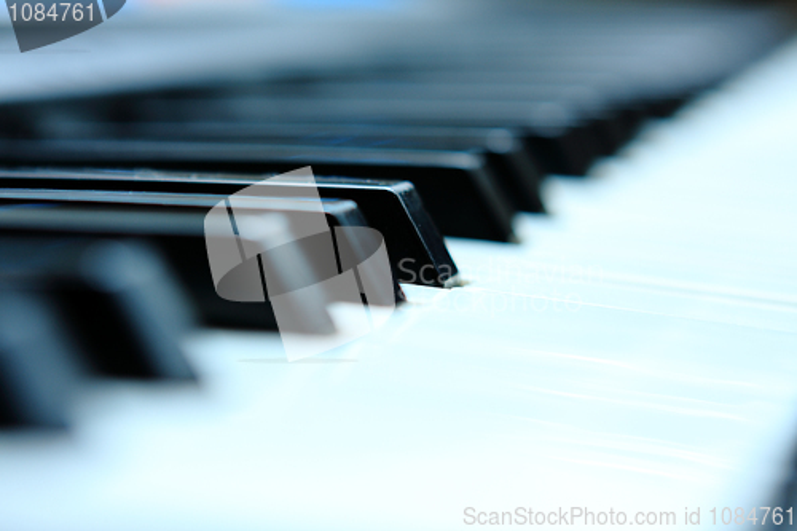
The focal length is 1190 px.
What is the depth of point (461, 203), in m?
0.150
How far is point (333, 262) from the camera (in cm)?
11.9
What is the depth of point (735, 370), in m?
0.110
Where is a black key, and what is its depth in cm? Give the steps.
Location: (349, 136)
Edge pixels: (58, 121), (536, 165)
Size in the image = √((536 − 58)² + (165 − 121)²) = 480 px
True size ≈ 7.0 cm
Depth = focal length × true size / size in the image = 1190 × 7.0 / 480 = 17.4 cm
